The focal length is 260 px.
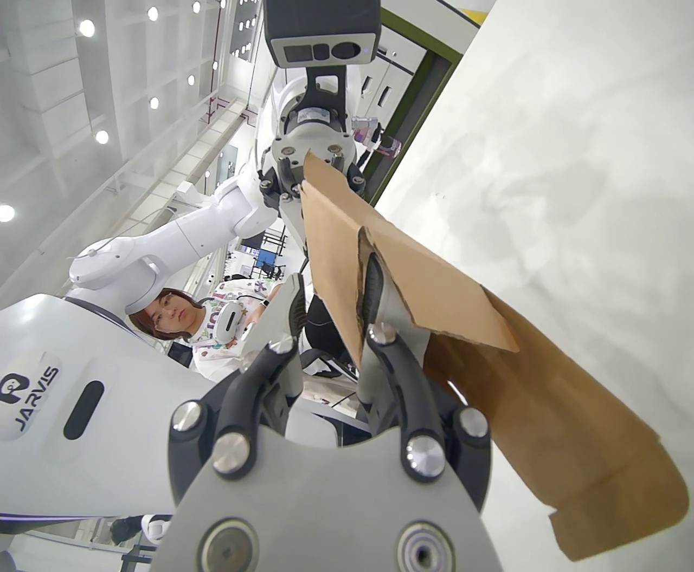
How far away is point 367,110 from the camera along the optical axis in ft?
4.27

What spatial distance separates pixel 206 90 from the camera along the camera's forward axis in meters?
4.96

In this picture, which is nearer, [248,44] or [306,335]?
[306,335]

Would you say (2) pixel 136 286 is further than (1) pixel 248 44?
No

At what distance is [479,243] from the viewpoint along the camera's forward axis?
0.30 m

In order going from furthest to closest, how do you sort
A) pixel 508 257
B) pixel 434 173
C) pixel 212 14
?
pixel 212 14 > pixel 434 173 > pixel 508 257

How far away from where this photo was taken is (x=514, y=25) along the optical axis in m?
0.30

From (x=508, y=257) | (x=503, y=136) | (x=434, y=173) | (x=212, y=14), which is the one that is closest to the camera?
(x=508, y=257)

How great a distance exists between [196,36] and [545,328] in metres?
6.37

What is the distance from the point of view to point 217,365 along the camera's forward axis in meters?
0.93

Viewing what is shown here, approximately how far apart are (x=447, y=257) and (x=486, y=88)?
23.8 cm

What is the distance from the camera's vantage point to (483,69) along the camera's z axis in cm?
34.9

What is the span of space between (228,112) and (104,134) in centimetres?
234.0

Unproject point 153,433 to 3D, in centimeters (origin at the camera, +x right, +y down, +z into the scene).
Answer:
(-26.8, 22.6, 33.2)

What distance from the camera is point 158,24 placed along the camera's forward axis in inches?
136.04

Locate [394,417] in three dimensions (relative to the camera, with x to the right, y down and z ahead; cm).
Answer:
(1.4, 4.1, 7.0)

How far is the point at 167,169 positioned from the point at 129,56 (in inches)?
72.12

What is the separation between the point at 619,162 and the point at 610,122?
3.9cm

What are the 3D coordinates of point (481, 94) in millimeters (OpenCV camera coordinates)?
(189, -246, 345)

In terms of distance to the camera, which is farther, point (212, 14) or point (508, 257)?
point (212, 14)

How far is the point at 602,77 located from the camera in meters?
0.20

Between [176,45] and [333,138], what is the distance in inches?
229.95

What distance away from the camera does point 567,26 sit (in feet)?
0.76
